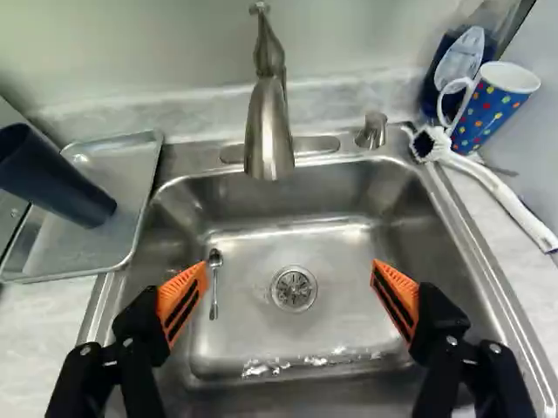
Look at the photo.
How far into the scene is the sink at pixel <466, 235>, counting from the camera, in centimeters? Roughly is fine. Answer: The depth is 34 cm.
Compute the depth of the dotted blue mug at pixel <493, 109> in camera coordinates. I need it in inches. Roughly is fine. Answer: The depth is 13 in.
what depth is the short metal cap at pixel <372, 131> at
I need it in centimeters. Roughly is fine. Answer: Somewhere near 42 cm.
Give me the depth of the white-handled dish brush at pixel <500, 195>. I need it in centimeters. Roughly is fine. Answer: It's 36 cm away.
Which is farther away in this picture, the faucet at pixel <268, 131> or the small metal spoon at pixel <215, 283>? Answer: The small metal spoon, it's more distant.
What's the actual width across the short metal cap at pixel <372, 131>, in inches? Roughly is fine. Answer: My estimate is 2 in.
